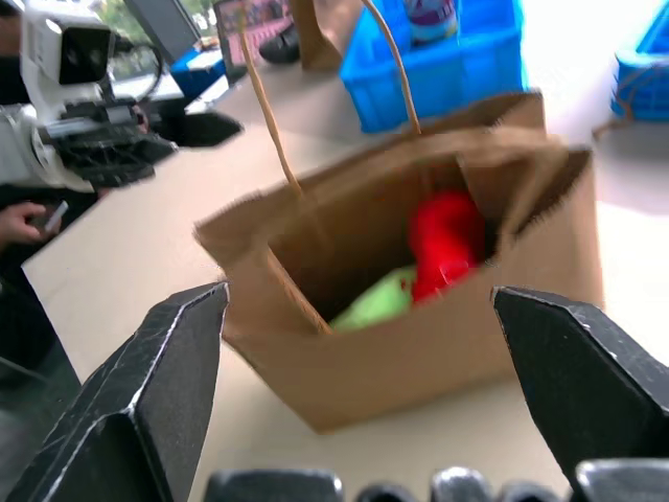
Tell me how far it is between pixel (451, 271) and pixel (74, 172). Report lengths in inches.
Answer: That's roughly 9.9 in.
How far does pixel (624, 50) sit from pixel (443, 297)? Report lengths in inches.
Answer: Somewhere around 12.0 in.
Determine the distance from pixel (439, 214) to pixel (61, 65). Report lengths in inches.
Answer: My estimate is 10.2 in.
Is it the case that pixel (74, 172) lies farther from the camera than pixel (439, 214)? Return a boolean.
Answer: true
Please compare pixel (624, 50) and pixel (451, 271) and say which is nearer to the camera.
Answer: Pixel (451, 271), I think.
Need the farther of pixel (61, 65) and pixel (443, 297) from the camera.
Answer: It would be pixel (61, 65).
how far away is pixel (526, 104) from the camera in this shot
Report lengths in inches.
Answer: Estimated at 8.0 in.
